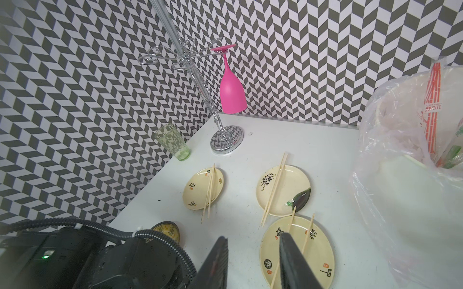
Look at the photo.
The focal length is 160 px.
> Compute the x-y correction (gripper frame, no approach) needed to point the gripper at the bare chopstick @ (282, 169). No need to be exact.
Right by 12 centimeters, down by 18 centimeters
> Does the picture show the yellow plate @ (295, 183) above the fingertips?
Yes
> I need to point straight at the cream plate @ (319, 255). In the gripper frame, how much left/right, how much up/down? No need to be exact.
Right by 16 centimeters, down by 25 centimeters
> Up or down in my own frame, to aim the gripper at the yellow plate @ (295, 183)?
Down
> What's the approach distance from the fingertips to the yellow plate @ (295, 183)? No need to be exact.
32 centimeters
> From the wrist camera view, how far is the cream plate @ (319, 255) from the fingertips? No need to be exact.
33 centimeters
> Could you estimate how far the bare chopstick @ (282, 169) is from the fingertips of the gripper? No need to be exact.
43 centimeters
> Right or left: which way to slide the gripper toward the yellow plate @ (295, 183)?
Right
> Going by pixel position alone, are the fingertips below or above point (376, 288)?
Above
